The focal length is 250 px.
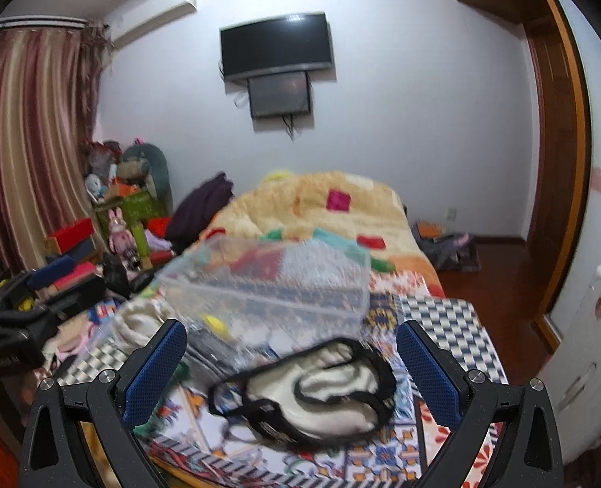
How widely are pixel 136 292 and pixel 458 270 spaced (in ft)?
5.65

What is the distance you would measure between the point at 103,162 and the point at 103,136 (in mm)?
394

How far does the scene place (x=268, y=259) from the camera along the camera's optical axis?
42.6 centimetres

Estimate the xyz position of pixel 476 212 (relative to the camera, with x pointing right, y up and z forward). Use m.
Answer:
(1.383, 0.260, 1.609)

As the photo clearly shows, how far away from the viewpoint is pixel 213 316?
280 millimetres

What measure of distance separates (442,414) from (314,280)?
0.38 metres

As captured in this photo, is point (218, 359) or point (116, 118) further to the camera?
point (116, 118)

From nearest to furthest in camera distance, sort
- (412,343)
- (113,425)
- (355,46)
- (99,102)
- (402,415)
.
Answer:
(113,425)
(412,343)
(402,415)
(355,46)
(99,102)

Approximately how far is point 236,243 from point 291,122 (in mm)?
1368

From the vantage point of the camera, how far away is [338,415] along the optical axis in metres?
0.16

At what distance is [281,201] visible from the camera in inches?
35.43

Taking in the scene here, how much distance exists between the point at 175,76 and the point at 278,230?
1634 millimetres

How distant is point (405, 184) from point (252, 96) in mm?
1179

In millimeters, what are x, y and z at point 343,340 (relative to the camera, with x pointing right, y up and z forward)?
(37, -81, 201)

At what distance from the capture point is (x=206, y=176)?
174.4 centimetres

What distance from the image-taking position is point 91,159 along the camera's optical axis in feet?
4.87

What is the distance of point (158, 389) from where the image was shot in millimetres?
72

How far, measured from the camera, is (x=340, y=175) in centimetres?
94.2

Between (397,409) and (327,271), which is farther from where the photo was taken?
(327,271)

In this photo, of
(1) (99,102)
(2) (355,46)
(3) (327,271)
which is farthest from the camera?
(1) (99,102)

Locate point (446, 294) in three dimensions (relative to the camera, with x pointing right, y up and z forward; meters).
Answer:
(0.823, -0.276, 1.218)

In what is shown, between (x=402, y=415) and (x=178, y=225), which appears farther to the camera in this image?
(x=178, y=225)

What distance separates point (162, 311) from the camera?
0.857ft
